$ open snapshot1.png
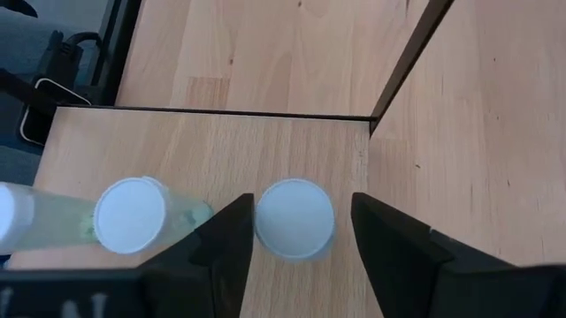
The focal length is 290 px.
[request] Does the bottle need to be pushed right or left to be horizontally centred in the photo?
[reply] right
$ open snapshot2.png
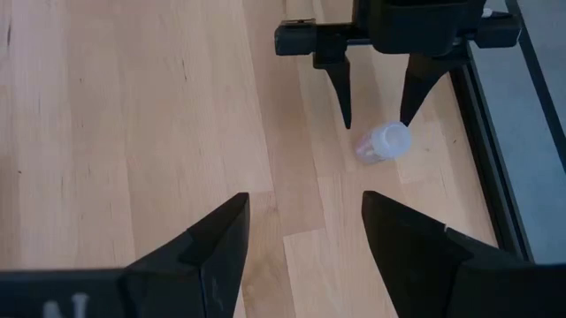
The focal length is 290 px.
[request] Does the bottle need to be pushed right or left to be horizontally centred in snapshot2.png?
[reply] left
